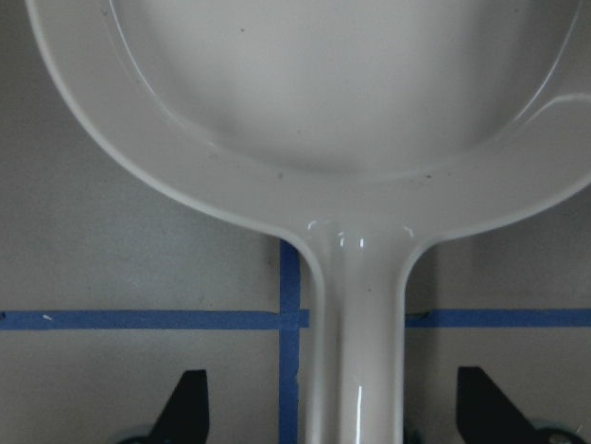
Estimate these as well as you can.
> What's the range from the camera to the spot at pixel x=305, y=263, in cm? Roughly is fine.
21 centimeters
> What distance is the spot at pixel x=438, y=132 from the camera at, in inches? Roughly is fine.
8 inches
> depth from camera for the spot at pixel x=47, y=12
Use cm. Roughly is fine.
15 centimeters
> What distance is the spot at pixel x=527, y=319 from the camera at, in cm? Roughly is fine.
22 centimeters
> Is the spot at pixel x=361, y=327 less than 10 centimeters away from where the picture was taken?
No
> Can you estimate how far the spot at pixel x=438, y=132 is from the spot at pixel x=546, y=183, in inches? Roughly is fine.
2 inches
